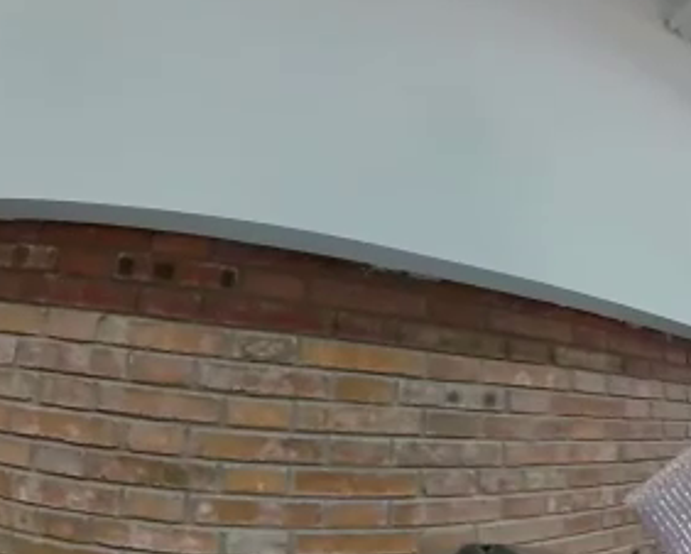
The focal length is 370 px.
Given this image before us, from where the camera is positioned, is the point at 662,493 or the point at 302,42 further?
the point at 302,42

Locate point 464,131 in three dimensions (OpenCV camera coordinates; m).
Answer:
(0.212, -0.291, 0.697)

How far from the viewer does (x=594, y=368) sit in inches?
28.67

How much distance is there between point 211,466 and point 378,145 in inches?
24.15

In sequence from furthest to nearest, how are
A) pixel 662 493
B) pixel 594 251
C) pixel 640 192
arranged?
pixel 640 192
pixel 594 251
pixel 662 493

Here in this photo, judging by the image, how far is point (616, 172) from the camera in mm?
745

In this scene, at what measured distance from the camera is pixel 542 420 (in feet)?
2.218

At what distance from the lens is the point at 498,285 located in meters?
0.675

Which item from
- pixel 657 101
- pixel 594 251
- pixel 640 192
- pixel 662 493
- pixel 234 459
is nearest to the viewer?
pixel 662 493

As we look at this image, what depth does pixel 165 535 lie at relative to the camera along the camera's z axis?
55.3 centimetres

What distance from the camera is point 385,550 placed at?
56.8cm

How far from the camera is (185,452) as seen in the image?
0.604m

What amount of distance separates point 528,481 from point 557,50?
109.5 cm

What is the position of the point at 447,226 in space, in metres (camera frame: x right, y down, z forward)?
(0.168, -0.090, 0.627)

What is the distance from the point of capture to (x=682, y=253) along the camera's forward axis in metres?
0.714

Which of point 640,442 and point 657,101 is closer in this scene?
point 640,442

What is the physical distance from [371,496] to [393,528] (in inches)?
3.03

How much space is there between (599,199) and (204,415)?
904 mm

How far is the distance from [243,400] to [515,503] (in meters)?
0.580

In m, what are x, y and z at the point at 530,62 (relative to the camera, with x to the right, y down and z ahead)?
(0.400, -0.547, 0.800)

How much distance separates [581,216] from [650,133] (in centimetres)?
48.2

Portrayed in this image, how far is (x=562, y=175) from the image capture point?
70.7cm

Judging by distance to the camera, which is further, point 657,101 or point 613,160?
point 657,101
